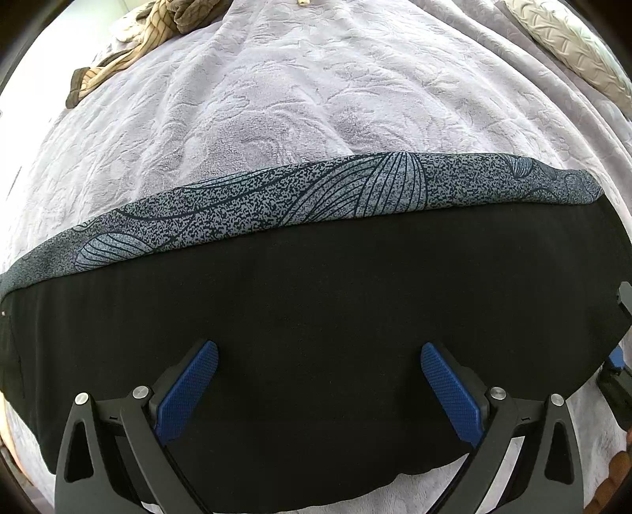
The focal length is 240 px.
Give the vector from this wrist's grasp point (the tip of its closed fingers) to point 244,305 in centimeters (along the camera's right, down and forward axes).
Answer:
(-3.9, -1.4, 0.0)

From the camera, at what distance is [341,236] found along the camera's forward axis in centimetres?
13.7

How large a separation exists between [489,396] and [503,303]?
0.09m

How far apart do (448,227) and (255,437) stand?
17.1 cm

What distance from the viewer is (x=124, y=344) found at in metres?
0.13

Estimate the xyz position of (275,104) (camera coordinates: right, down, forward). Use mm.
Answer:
(-31, -131, 161)

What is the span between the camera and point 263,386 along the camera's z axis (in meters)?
0.12

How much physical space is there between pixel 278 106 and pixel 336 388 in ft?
0.65

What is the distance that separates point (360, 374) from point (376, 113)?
179mm

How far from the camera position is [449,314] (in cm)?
12.1

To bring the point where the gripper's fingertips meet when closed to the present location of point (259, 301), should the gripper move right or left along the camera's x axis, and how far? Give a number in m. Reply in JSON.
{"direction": "left", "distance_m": 0.030}

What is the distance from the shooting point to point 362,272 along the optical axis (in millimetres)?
131

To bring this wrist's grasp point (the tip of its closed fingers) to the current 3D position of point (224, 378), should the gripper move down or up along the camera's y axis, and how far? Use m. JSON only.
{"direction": "down", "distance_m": 0.029}

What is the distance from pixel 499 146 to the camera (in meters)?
0.14

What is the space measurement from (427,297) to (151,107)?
31.4 cm

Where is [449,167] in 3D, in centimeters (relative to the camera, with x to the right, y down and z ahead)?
(8.7, -6.4, 12.9)

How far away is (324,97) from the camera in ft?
0.53

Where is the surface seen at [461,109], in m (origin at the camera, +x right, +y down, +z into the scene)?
(0.132, -0.141, 0.153)

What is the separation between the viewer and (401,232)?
135mm

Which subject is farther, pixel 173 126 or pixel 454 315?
pixel 173 126

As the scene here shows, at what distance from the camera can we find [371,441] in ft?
0.35

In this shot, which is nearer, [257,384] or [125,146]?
[257,384]

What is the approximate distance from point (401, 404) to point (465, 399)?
5.4cm

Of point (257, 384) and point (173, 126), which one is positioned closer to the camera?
point (257, 384)

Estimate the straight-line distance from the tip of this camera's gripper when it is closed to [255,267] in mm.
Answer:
48
